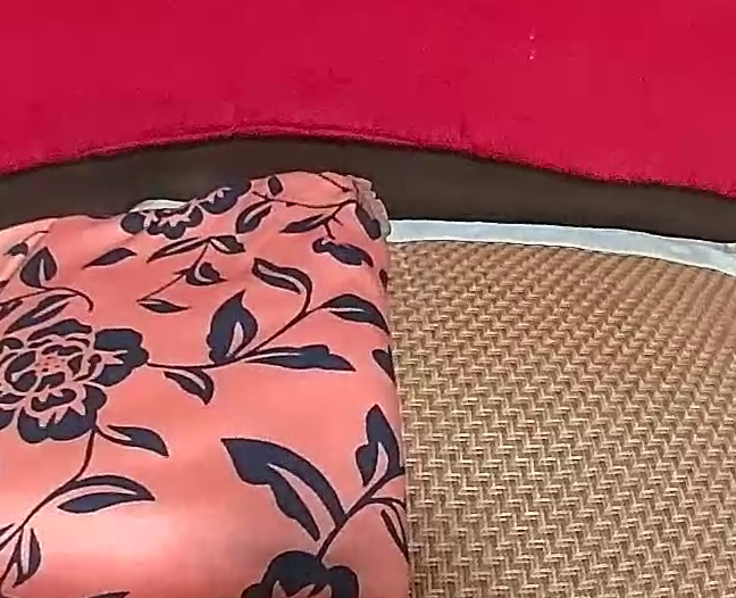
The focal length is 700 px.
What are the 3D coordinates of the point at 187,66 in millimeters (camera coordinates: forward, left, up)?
(376, 97, 136)

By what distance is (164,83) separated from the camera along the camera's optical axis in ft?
1.241

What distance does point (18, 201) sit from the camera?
40.3cm

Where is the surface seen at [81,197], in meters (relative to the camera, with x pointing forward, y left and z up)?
(0.406, 0.174, 0.068)

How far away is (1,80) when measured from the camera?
370mm

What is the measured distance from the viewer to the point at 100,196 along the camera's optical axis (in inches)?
16.00

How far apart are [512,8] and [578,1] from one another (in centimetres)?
4.1

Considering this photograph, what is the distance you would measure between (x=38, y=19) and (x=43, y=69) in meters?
0.032

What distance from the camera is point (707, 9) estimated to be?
37.9 cm

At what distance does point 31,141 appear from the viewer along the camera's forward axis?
1.260 ft

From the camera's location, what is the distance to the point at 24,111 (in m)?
0.377

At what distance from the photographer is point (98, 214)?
0.411 metres

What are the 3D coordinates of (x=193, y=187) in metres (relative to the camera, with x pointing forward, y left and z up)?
(0.409, 0.102, 0.069)

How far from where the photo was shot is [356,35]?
0.376 meters
